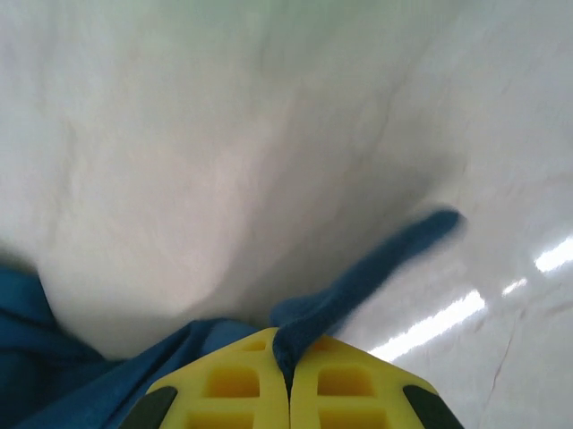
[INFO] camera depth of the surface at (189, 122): 174 mm
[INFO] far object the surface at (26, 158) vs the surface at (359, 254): the surface at (26, 158)
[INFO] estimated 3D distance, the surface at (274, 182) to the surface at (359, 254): 53 mm
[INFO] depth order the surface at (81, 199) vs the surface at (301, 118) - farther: the surface at (81, 199)
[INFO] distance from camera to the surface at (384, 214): 157 mm
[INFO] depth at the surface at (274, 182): 169 mm
